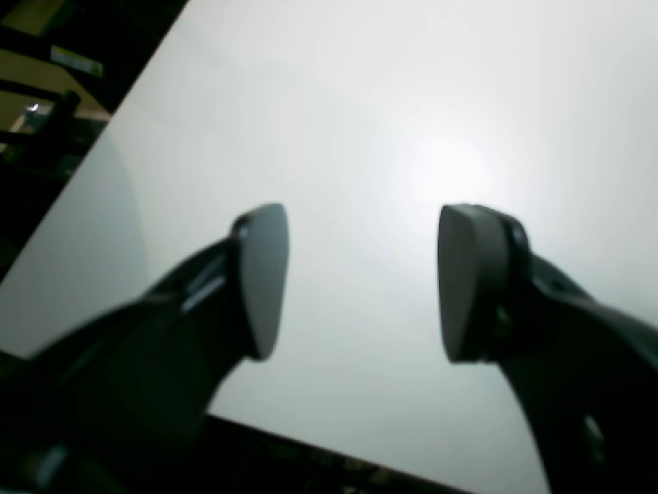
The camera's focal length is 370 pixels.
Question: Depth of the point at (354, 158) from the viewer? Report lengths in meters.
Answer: 0.288

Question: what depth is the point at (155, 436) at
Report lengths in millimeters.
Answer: 67

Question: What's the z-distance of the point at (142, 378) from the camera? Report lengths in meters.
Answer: 0.065

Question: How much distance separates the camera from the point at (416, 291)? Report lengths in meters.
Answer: 0.229

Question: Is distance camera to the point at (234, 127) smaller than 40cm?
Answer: yep

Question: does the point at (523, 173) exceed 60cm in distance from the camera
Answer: nope

